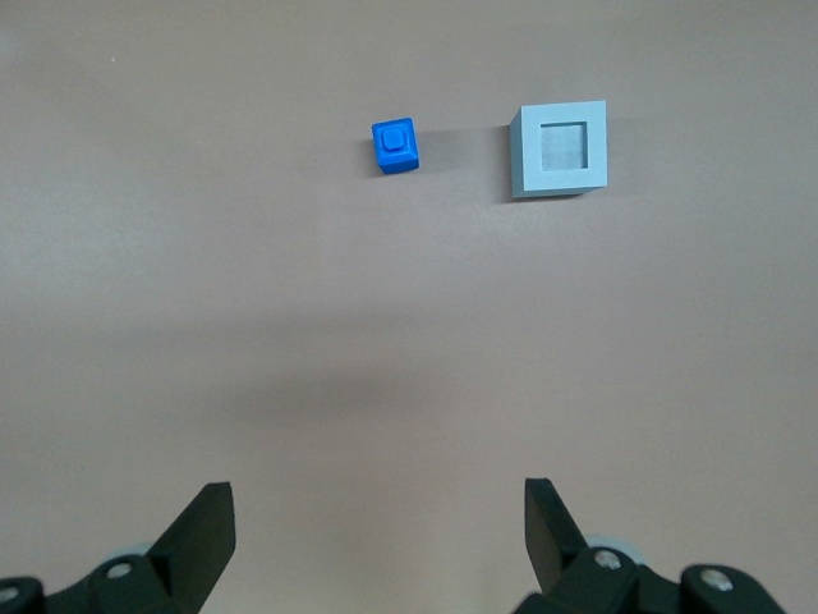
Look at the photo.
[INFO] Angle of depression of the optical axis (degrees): 84
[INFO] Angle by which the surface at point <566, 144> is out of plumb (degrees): 88
